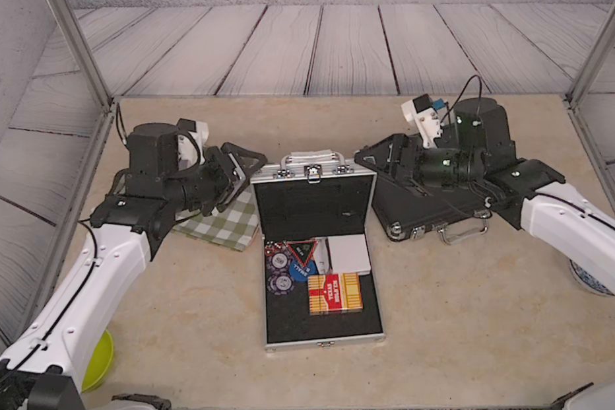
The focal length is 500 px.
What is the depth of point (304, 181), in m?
0.791
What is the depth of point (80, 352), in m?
0.449
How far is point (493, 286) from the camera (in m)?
0.923
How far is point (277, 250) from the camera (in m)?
0.937
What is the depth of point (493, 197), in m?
0.611
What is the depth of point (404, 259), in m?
0.956
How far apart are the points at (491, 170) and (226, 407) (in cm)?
56.0
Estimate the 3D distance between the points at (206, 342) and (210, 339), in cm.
0.8
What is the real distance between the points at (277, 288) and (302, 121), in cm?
42.6
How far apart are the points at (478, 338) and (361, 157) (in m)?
0.400
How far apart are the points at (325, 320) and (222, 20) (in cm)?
66.0
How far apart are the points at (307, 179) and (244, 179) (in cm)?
11.9
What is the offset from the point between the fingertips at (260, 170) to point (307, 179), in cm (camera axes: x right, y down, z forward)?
7.4, 1.5, -1.2
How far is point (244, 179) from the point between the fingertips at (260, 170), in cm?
9.3
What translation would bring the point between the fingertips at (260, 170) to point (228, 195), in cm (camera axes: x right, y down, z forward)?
-3.8, 3.1, -8.2
